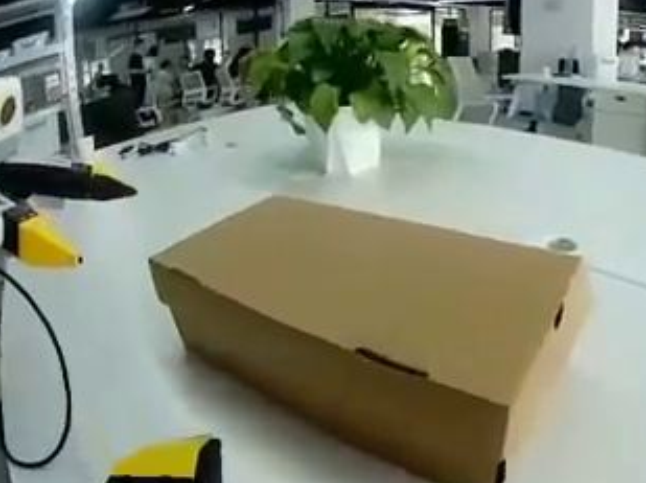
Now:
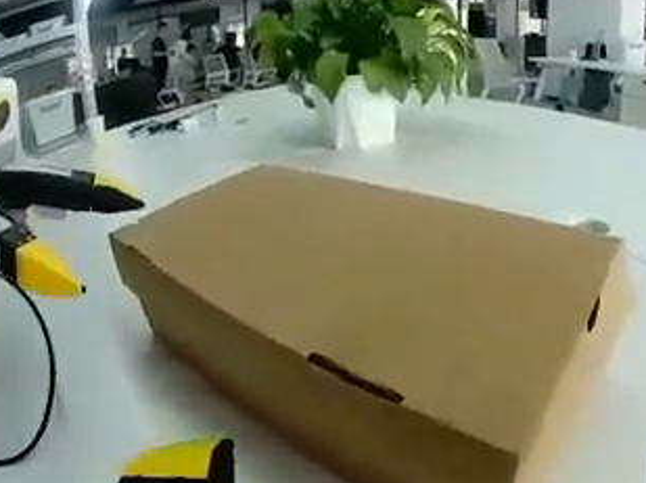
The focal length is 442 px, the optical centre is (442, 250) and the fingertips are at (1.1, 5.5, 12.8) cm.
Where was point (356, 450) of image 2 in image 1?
[377, 422]
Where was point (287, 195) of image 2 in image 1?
[298, 225]
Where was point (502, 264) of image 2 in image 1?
[490, 281]
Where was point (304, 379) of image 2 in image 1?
[333, 363]
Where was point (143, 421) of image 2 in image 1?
[186, 424]
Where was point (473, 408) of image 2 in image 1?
[470, 375]
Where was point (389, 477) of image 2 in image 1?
[404, 442]
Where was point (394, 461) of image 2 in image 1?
[410, 426]
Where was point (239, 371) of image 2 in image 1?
[271, 367]
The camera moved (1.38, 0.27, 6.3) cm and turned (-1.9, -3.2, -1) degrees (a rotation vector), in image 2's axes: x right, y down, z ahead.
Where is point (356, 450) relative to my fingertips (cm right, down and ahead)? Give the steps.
Match in image 1: (377, 422)
Lens distortion: noticeable, but triangulation still works here
With the camera's turn undone = (377, 422) rotated by (1.9, 3.2, 1) degrees = (400, 403)
Disparity in y = 403 − 450 = -47 px
Pixels from centre = 403 − 250 = 153 px
Depth = (focal length × move down − pixels from centre × move ahead) ÷ disparity = (442 × 0.27 − 153 × 6.3) ÷ (-47) = (119.34 − 963.9) ÷ (-47) = -844.56 ÷ (-47) = 18.0 cm
Right of the camera ≈ -3.8 cm
Down from the camera ≈ 8.9 cm
From the fingertips = (right, down, depth) − fingertips = (-3.8, 8.9, 18.0) − (1.1, 5.5, 12.8) = (-4.9, 3.4, 5.2) cm
Between the fingers? no
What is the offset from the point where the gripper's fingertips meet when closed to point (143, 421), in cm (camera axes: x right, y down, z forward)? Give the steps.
Match in image 1: (186, 424)
Lens distortion: too large to triangulate
Estimated depth ≈ 21.5 cm
Right of the camera ≈ -18.7 cm
Down from the camera ≈ 10.7 cm
From the fingertips = (right, down, depth) − fingertips = (-18.7, 10.7, 21.5) − (1.1, 5.5, 12.8) = (-19.8, 5.2, 8.7) cm
Between the fingers? no
